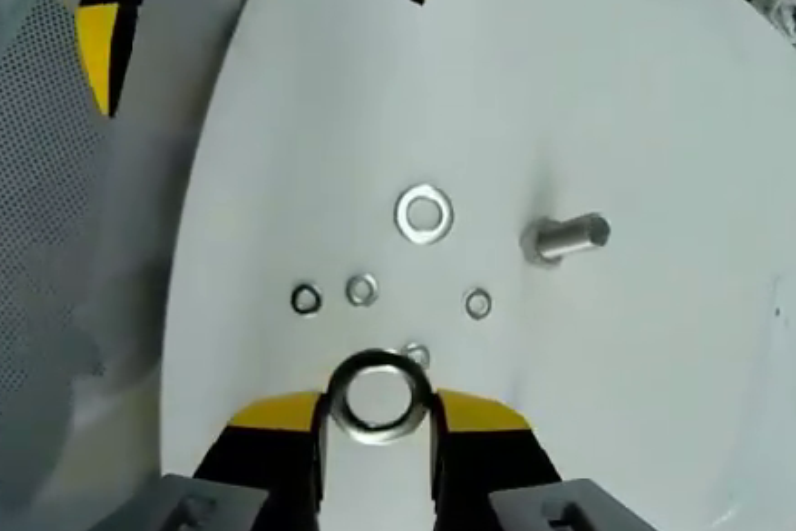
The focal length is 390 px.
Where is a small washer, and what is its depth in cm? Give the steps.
Location: (425, 216)
Edge pixels: (403, 194), (444, 235)
Size in the image = √((444 − 403)² + (235 − 194)²) = 58 px
Actual size ≈ 3.6 cm
Depth = focal length × actual size ÷ size in the image = 390 × 3.6 ÷ 58 = 24.2 cm
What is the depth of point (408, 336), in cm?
22.4
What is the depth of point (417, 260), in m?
0.230
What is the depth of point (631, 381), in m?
0.219
